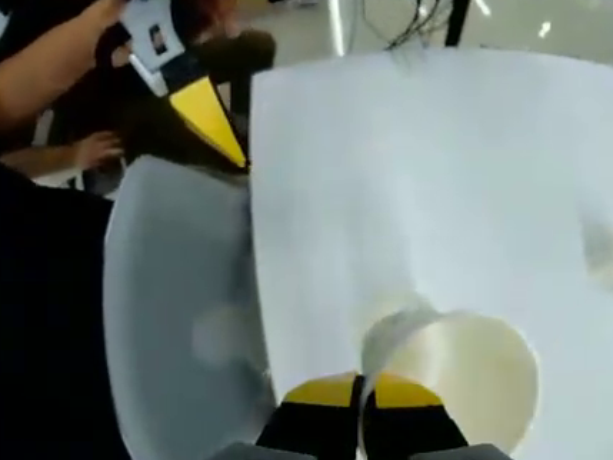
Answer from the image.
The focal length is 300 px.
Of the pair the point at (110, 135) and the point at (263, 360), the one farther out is the point at (110, 135).
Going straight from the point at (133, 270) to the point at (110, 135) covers 55 centimetres.
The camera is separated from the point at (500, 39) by 138 centimetres.
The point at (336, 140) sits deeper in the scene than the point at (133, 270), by 13 centimetres.
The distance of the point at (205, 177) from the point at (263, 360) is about 25 centimetres.
